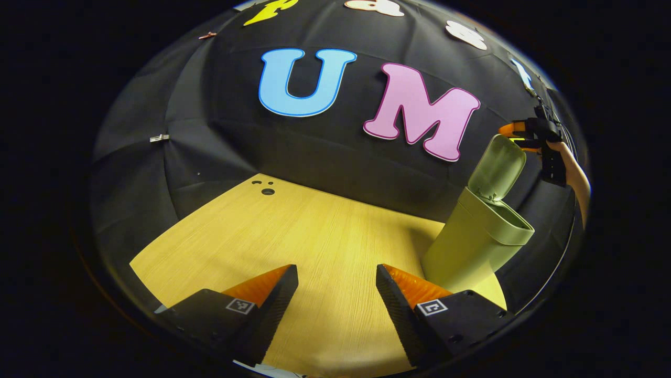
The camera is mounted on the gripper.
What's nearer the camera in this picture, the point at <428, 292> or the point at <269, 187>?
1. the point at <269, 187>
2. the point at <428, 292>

2.

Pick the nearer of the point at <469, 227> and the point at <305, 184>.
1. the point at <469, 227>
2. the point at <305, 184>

1.

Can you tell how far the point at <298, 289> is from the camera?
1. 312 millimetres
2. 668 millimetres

1.

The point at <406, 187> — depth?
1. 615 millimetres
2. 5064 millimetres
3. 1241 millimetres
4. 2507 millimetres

1.

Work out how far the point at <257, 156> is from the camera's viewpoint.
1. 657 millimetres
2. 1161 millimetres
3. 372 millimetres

1.

